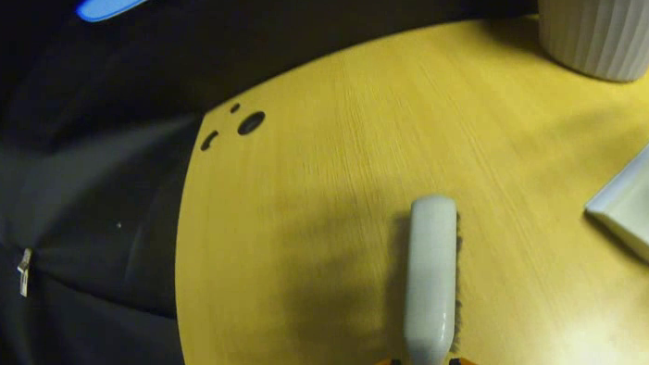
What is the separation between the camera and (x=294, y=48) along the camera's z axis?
0.435 metres

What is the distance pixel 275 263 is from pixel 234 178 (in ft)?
0.509

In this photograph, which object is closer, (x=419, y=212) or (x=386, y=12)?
(x=419, y=212)

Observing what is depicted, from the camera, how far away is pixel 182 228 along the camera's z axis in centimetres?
40.6

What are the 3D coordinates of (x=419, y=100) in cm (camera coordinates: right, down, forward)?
(10.7, -11.5, 33.3)

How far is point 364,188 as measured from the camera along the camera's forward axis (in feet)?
0.986

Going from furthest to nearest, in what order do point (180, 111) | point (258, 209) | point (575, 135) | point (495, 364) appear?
point (180, 111)
point (258, 209)
point (575, 135)
point (495, 364)

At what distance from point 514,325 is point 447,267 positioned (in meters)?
0.088

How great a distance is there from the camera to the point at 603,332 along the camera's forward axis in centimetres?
12.4

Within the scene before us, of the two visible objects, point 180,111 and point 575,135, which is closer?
point 575,135

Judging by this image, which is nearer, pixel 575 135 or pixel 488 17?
pixel 575 135

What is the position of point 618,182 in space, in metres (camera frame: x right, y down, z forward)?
(0.265, -0.016, 0.174)

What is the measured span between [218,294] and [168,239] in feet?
0.559

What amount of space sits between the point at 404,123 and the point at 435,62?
0.454ft

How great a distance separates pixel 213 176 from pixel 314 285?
0.820ft

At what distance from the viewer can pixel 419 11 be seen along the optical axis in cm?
38.0

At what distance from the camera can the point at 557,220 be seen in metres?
0.199

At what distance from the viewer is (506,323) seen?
0.172 m

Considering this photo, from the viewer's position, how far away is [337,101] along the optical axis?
0.385 metres

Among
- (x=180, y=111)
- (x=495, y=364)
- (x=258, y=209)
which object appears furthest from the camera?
(x=180, y=111)

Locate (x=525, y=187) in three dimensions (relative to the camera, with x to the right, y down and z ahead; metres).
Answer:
(0.184, -0.001, 0.230)

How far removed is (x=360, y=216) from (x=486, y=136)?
16.3cm

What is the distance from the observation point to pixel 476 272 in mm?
207
